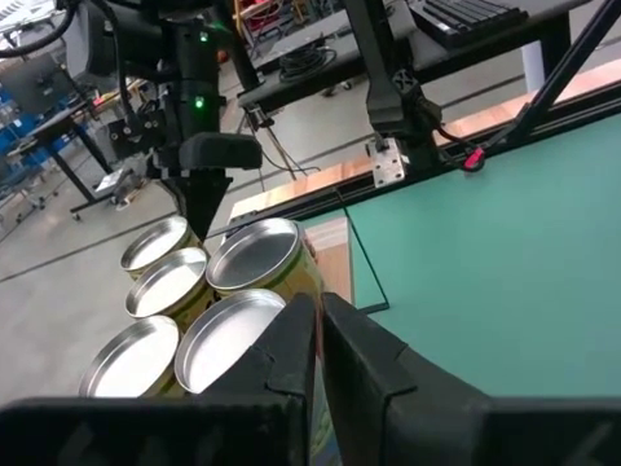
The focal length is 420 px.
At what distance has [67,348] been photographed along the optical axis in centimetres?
237.1

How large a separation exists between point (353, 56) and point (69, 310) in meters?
2.657

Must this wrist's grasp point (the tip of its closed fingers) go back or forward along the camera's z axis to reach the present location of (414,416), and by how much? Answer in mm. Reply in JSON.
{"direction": "back", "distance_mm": 60}

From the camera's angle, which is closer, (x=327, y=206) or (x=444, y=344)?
(x=444, y=344)

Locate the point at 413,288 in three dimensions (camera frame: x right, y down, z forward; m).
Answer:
(0.126, 0.068, 0.529)

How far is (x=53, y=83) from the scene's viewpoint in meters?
3.769

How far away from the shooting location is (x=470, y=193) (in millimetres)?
624

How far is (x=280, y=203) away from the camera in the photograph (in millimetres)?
828

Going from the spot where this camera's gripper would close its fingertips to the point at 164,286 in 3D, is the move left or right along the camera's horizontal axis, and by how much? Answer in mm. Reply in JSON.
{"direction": "left", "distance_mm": 104}

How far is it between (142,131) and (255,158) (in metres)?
0.100

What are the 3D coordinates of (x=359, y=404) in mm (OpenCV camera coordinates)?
(8, 29, 71)

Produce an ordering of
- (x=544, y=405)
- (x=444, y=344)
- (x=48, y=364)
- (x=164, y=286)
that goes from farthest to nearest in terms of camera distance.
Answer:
(x=48, y=364), (x=444, y=344), (x=164, y=286), (x=544, y=405)

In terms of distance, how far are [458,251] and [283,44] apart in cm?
89.6

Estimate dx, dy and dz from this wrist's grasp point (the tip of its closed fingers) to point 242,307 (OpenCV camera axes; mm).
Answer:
(-40, 22, 123)

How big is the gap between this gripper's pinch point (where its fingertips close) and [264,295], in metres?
0.123

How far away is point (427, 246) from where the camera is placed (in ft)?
1.884

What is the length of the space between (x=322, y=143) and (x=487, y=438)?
10.726 feet

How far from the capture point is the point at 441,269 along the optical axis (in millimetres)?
532

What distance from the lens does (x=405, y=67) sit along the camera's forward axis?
24.17 inches

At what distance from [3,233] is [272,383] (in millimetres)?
6218

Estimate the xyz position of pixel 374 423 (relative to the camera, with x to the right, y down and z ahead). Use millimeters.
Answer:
(9, 29, 63)

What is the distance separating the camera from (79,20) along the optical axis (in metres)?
0.326

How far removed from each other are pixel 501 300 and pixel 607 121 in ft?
1.160

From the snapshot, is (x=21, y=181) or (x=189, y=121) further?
(x=21, y=181)

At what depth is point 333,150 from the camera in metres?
3.052

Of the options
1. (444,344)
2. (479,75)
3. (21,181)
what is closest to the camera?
(444,344)

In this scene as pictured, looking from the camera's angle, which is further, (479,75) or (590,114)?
(479,75)
